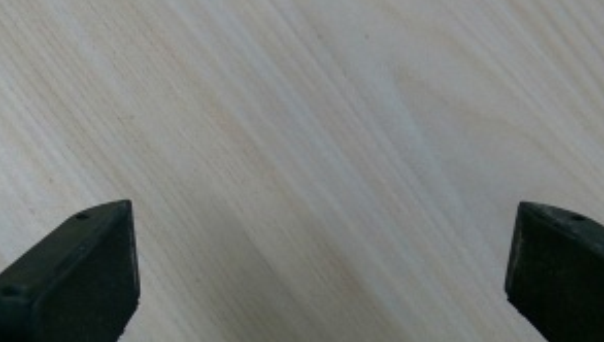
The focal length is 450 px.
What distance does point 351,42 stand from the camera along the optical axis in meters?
0.153

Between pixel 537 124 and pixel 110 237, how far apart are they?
14.3 centimetres

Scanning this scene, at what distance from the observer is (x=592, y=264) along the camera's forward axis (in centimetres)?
7.3

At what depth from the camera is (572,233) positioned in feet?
0.257

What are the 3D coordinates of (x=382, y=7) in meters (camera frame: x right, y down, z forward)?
(0.027, -0.056, 0.157)

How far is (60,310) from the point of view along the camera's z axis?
0.208ft

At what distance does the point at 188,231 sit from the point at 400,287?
0.228ft

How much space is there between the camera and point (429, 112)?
0.503 ft

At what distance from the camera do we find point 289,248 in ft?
0.459

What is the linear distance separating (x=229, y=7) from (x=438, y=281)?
0.368 ft

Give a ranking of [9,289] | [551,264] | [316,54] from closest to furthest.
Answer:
[9,289]
[551,264]
[316,54]

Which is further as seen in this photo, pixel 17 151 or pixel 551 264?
pixel 17 151

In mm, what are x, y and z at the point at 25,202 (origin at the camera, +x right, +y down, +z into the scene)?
(-83, 10, 130)

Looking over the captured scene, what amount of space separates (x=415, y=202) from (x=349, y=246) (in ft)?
0.086

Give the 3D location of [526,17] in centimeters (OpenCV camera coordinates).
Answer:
(7.9, -5.4, 16.4)

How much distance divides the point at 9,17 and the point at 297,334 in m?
0.133

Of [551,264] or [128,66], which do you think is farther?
[128,66]

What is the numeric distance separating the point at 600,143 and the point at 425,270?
79 mm

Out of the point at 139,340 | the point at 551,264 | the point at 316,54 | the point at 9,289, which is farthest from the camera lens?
the point at 316,54

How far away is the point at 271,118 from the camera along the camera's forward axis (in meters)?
0.145

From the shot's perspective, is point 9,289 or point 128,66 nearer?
point 9,289

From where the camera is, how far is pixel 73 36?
14.0 cm

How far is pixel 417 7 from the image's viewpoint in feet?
0.520
